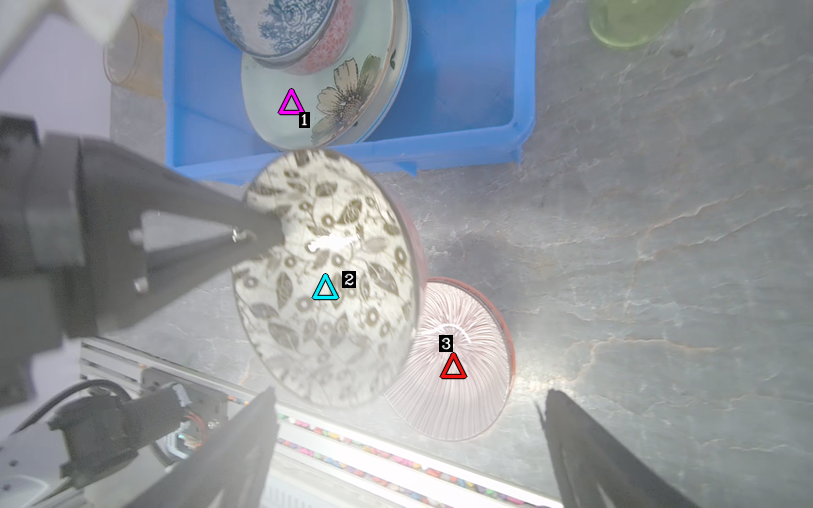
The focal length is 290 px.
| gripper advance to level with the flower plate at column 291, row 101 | 0.289 metres |
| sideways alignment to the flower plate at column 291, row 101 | 0.129 metres left |
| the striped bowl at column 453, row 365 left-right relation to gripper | right |
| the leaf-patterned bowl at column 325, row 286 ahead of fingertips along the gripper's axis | 0.096 metres |
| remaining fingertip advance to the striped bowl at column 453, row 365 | 0.113 metres |
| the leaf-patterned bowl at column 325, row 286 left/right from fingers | 0.055 metres left |
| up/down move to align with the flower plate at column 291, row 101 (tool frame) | 0.079 metres up |
